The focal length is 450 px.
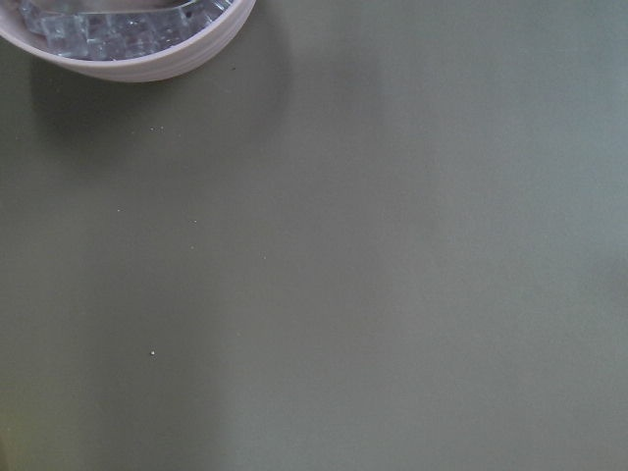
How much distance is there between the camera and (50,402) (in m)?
0.34

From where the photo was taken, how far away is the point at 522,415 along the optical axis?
13.50 inches

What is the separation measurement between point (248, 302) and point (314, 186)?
102mm

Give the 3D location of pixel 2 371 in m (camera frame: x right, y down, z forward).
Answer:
(-0.233, 0.102, 0.336)

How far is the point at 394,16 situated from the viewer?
0.36 metres

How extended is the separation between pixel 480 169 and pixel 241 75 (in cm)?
20.2

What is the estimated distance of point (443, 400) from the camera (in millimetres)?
342

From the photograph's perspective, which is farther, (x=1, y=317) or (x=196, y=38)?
(x=1, y=317)

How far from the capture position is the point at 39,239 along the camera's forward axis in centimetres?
34.5

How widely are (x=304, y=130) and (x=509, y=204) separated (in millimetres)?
171

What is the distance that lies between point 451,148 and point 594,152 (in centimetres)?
11.4

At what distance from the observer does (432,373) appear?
0.34 m

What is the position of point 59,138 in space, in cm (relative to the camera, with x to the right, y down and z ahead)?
(-19.8, -7.4, 35.1)

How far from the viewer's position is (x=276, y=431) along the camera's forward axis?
13.30 inches

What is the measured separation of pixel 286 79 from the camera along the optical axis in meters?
0.36

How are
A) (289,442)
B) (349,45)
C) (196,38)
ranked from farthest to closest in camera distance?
(349,45) → (289,442) → (196,38)

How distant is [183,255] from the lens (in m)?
0.35

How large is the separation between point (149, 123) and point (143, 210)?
0.07 metres

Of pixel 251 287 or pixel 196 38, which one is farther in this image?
pixel 251 287

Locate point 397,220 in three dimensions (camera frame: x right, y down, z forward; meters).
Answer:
(0.064, -0.011, 0.352)

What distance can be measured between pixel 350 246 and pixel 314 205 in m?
0.04

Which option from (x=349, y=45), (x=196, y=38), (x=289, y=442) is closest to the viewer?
(x=196, y=38)

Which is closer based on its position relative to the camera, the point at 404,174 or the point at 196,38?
the point at 196,38
